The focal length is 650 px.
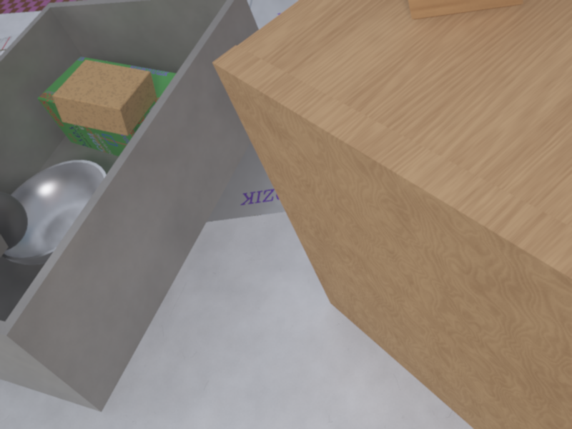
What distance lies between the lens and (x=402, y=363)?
44.3cm

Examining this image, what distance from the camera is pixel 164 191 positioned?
1.790 feet

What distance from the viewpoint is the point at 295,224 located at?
0.423 metres

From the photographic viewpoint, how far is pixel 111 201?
492mm

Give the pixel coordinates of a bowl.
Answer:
(53, 207)

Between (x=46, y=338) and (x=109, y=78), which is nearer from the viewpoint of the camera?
(x=46, y=338)

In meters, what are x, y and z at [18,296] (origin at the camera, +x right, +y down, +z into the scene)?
(-0.254, 0.078, 0.615)

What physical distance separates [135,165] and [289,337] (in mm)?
180

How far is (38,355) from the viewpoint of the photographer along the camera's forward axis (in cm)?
44.4

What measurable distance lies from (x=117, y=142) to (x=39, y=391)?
0.265 metres

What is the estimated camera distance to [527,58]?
0.865 ft

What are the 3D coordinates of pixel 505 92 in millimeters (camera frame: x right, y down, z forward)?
(86, -48, 255)

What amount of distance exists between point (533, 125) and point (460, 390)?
0.623 feet

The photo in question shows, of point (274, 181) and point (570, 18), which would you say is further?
point (274, 181)

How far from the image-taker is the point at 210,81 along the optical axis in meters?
0.587

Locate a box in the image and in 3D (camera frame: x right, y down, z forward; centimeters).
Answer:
(105, 97), at (-16.3, -10.5, 58.4)

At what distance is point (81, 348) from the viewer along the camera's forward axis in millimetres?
479

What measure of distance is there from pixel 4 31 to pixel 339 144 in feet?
3.035

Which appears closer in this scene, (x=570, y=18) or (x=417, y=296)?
(x=570, y=18)
